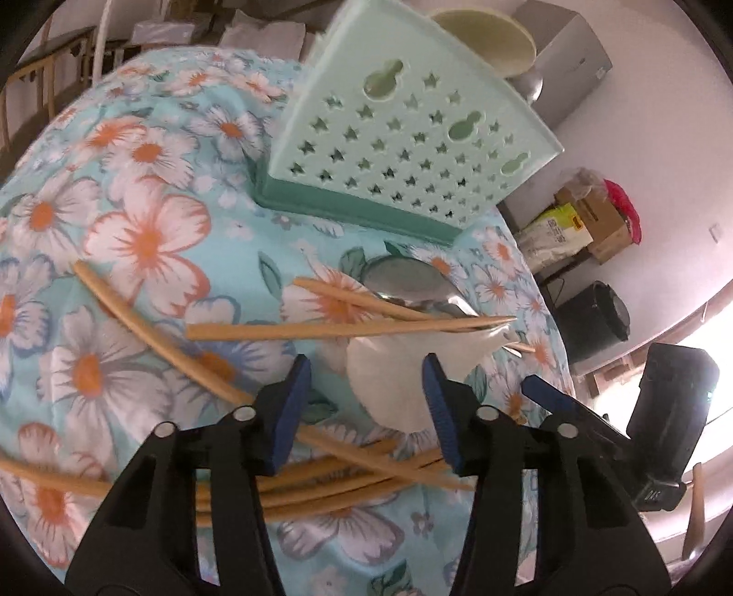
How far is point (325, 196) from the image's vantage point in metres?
0.174

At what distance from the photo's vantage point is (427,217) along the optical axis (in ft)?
0.717

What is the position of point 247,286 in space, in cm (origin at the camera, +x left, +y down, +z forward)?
(5.7, -0.2, 12.3)

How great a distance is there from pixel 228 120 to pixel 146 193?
102 millimetres

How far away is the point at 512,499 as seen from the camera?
0.046m

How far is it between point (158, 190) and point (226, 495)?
136 millimetres

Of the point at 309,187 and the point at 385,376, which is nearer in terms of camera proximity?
the point at 385,376

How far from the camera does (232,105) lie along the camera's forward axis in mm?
173

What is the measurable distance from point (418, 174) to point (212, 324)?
0.495ft

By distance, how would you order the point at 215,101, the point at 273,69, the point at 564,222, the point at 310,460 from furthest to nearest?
the point at 564,222 → the point at 273,69 → the point at 215,101 → the point at 310,460

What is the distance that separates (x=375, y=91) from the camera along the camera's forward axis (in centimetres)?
11.4

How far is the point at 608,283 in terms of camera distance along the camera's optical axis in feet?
4.154

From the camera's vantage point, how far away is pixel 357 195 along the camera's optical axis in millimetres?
180

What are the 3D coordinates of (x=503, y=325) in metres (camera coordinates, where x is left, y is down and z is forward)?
(-0.114, 0.028, 0.218)

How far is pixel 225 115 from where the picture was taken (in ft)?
0.535

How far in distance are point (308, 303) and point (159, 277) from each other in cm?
7.5

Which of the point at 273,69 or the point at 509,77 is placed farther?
the point at 273,69

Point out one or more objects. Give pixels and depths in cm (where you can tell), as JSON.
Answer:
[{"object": "grey refrigerator", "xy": [568, 60]}, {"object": "metal spoon", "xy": [403, 279], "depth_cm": 18.7}]
